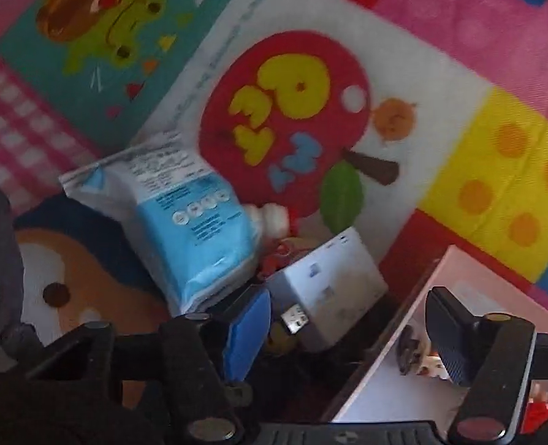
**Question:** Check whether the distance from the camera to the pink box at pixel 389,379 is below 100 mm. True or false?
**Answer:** False

